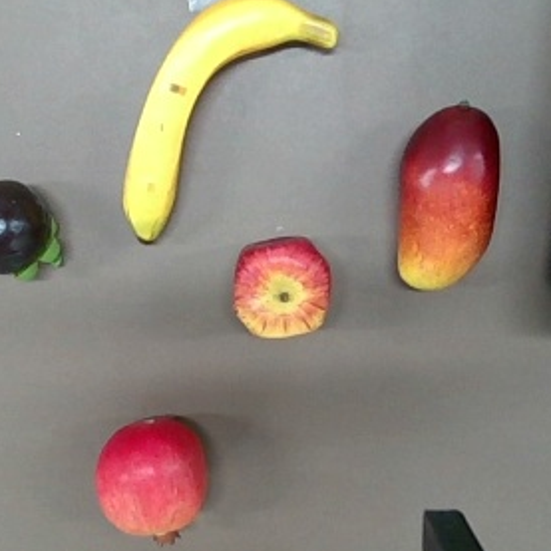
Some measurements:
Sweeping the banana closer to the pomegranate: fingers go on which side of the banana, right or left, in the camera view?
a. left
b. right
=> b
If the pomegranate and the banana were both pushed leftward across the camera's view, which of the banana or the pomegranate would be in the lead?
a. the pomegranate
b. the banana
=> a
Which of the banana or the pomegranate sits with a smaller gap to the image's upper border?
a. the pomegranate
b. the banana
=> b
